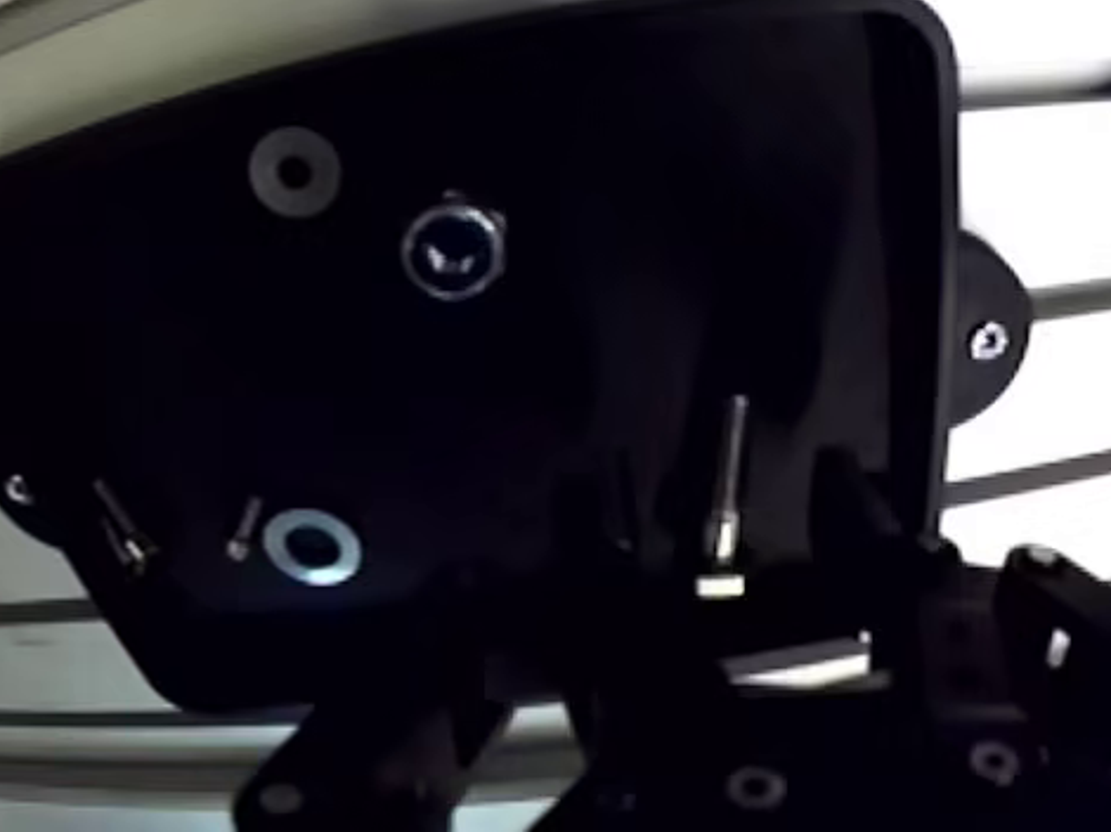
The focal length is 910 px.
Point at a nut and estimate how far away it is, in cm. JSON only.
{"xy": [452, 249], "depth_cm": 15.9}
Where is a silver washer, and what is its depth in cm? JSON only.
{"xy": [313, 544], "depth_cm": 20.1}
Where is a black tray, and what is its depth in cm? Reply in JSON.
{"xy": [585, 206], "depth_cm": 16.0}
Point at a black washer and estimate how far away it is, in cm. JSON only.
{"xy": [291, 173], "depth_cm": 15.7}
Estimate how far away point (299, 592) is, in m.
0.21
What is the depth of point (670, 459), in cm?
18.8
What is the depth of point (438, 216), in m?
0.15
